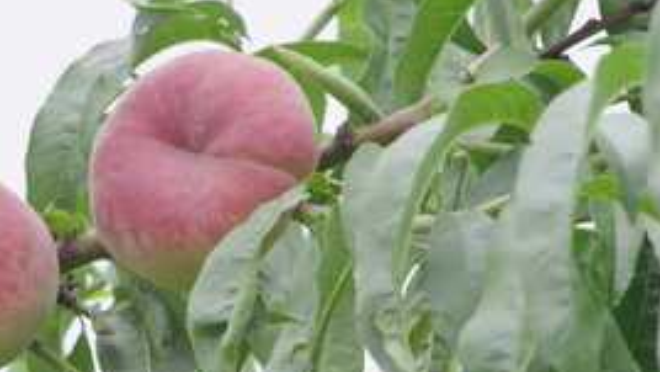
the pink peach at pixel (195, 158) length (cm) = 8
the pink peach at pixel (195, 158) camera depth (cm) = 119
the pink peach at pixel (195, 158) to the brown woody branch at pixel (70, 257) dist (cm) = 9
